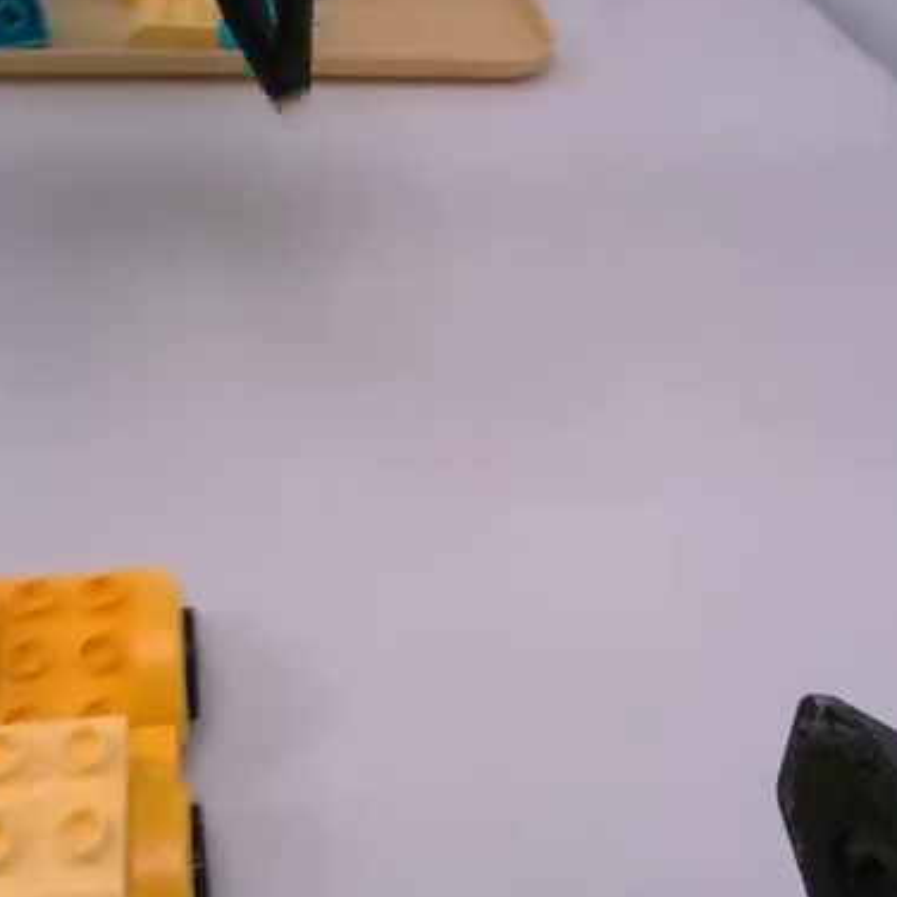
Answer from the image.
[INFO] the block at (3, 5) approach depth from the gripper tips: 40.3 cm
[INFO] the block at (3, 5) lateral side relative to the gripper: left
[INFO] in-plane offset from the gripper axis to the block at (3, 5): left 15.2 cm; up 5.4 cm
